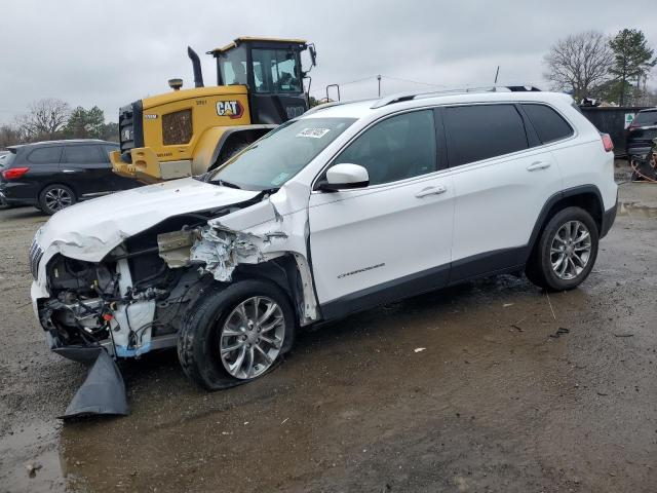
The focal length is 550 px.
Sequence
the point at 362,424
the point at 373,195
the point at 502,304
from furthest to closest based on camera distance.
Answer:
the point at 502,304, the point at 373,195, the point at 362,424

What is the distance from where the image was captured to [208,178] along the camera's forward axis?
4828 millimetres

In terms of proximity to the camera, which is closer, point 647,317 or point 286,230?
point 286,230

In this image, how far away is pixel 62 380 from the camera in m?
4.02

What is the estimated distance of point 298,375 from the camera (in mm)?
3863

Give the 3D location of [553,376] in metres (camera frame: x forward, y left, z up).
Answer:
(3.66, -1.50, -0.87)

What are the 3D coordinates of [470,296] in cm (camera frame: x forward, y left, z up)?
(530, -137, -48)

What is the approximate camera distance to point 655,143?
13500 millimetres

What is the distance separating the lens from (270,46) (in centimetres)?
1004

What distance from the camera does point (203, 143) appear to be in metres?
9.54

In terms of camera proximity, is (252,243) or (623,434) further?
(252,243)

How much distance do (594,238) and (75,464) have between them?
4.64m

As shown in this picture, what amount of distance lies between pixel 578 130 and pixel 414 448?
139 inches

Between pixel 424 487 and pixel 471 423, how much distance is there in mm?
637

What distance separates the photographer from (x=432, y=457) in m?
2.87

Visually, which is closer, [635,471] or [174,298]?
[635,471]

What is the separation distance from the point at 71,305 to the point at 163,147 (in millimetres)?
6658

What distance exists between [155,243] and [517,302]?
3.27 m

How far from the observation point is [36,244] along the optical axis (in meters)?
3.83

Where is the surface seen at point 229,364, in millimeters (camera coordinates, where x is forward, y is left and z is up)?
(3650, 658, -780)

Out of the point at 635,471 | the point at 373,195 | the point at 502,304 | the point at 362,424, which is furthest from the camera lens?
the point at 502,304

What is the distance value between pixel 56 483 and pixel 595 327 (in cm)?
394

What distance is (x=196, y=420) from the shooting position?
3.37m
